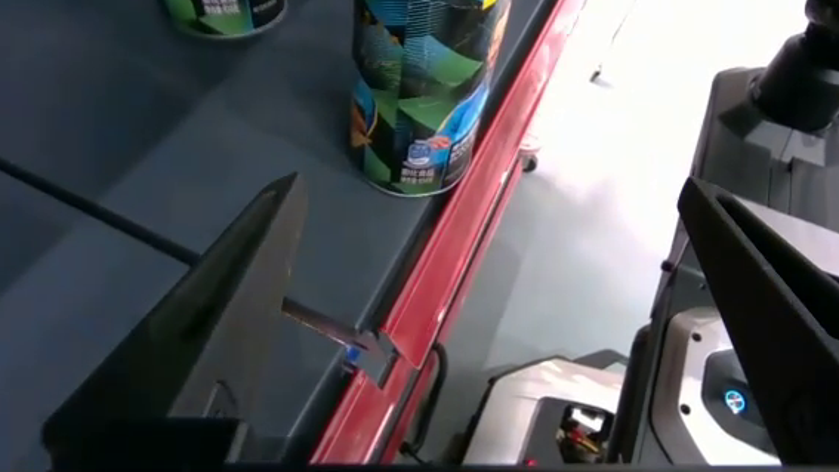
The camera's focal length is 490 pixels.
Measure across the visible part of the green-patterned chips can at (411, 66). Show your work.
Real size ≈ 5.5 cm
Edges: (356, 65), (493, 68)
Size in pixels = √((493 − 356)² + (68 − 65)²) = 137 px
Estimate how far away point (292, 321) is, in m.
0.214
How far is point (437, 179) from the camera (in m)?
0.248
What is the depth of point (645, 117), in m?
1.627
